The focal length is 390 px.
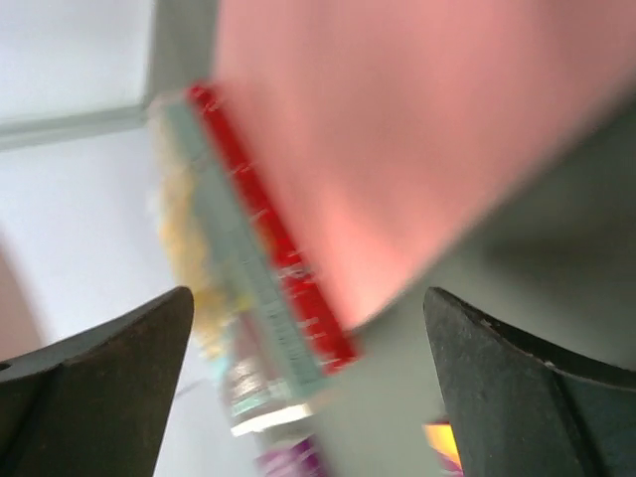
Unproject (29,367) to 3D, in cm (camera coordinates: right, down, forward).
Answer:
(-5.5, 2.4, 7.3)

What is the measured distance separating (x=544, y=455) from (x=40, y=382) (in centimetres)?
9.2

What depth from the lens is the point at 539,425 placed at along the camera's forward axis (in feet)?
0.245

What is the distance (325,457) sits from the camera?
1.273 feet

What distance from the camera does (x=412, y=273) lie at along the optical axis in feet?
0.489

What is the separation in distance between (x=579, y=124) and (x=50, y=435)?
0.440 feet

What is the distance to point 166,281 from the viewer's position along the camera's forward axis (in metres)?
0.650

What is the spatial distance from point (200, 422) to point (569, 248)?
666 millimetres

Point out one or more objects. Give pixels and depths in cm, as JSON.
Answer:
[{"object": "red-spined book", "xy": [273, 228], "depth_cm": 21.4}, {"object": "pink board", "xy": [416, 129], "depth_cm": 12.1}]

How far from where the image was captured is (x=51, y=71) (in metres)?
0.503

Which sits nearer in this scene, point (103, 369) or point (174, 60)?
point (103, 369)

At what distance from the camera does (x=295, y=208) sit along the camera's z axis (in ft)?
0.666

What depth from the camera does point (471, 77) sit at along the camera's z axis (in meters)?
0.099

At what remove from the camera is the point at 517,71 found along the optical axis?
9.0cm

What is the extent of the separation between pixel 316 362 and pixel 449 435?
69 millimetres

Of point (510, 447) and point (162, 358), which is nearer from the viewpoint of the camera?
point (510, 447)

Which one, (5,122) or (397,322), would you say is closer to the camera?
(397,322)

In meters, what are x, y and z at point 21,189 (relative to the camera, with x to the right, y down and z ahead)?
(-0.444, -0.079, 0.577)
